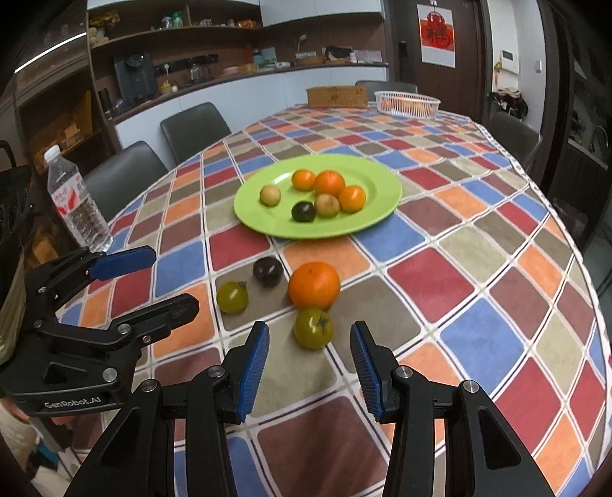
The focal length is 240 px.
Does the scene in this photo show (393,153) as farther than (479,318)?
Yes

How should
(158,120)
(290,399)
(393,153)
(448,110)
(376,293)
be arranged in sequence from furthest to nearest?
(448,110) → (158,120) → (393,153) → (376,293) → (290,399)

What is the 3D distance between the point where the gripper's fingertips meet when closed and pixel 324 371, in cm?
4.5

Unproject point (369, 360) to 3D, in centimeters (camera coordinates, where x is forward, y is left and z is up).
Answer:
(8.9, -2.4, -4.0)

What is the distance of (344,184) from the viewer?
0.277 meters

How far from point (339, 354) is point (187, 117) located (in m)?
1.246

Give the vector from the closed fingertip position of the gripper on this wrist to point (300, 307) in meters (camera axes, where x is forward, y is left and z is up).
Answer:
(0.044, 0.008, 0.004)

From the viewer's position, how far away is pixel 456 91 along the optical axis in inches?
56.90

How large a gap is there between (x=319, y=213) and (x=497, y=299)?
8.09 inches

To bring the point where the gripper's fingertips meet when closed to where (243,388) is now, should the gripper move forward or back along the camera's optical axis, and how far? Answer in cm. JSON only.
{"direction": "back", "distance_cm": 5.6}

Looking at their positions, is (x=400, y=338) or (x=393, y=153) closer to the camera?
(x=400, y=338)

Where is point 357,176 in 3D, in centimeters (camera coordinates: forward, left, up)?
(32.3, -6.9, 12.8)

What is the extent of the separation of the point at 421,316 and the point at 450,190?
0.757 ft

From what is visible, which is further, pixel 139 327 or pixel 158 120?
pixel 158 120

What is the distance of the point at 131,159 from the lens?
2.145 feet

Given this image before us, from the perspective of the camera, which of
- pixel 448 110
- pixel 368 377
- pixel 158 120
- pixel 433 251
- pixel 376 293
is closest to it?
pixel 368 377

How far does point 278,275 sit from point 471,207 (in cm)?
27.3

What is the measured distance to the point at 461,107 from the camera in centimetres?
153.5

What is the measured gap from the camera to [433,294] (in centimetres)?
18.3

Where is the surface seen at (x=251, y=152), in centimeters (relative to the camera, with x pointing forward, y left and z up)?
(48.8, 13.4, 25.6)

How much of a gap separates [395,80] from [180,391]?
7.720ft

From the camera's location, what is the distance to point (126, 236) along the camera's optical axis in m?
0.321

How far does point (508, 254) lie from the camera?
199 millimetres

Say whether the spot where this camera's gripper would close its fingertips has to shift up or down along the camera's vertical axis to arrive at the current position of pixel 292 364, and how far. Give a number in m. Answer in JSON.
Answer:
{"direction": "down", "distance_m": 0.035}

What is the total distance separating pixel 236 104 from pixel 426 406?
165.7 cm

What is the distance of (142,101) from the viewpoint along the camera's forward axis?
88.2 centimetres

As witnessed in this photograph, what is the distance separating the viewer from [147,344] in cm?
9.1
